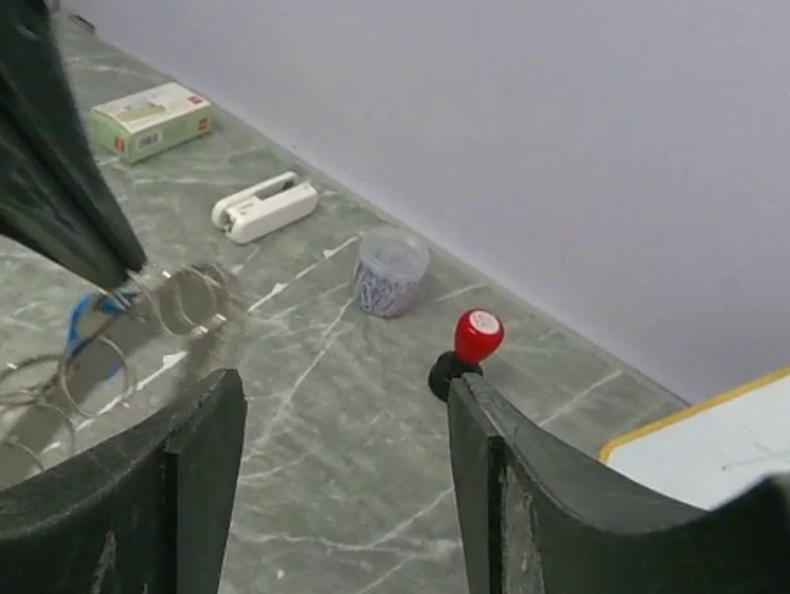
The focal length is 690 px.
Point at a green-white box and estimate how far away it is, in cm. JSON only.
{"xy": [139, 125], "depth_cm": 65.2}
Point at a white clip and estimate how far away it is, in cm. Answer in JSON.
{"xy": [280, 201], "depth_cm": 63.7}
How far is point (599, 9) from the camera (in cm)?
53.6
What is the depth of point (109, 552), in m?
0.07
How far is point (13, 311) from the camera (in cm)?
50.1
